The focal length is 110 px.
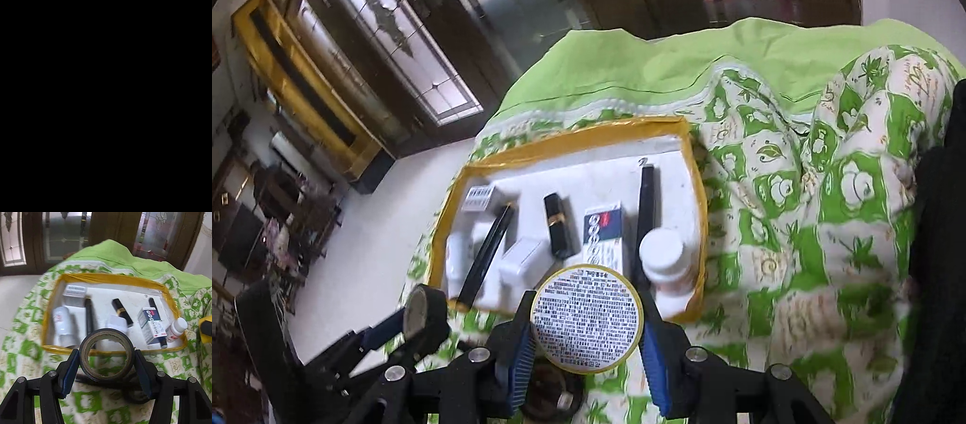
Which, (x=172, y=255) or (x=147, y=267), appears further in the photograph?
(x=172, y=255)

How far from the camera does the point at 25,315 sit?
0.694ft

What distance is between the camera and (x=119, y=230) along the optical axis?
2.504 ft

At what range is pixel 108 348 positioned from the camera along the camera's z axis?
20.8 centimetres

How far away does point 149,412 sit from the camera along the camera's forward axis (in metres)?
0.137

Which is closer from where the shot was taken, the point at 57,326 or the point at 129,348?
the point at 129,348

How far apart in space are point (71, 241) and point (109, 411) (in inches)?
48.30

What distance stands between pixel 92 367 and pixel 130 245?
1053 millimetres

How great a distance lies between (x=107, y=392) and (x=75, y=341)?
0.341ft

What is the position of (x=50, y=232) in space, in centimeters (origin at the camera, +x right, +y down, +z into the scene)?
(-55.8, -87.0, 79.5)

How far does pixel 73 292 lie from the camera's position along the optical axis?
0.231 meters

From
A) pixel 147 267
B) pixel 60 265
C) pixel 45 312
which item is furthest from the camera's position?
pixel 147 267

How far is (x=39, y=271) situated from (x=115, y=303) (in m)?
1.318

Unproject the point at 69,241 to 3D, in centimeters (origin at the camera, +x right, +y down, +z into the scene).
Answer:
(-36.0, -75.8, 89.1)

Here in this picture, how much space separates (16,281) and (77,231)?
0.958 m

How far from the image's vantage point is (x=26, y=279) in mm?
1080

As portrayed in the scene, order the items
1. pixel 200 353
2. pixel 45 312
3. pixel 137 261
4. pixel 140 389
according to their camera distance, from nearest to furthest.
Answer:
pixel 140 389 → pixel 45 312 → pixel 200 353 → pixel 137 261

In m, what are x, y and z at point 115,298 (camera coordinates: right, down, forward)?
(0.025, -0.051, 0.289)

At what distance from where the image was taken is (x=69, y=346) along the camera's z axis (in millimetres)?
173

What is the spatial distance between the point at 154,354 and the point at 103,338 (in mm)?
146

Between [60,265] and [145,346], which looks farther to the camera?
[60,265]

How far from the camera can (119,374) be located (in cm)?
10.1

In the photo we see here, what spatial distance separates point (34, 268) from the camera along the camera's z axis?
3.583ft
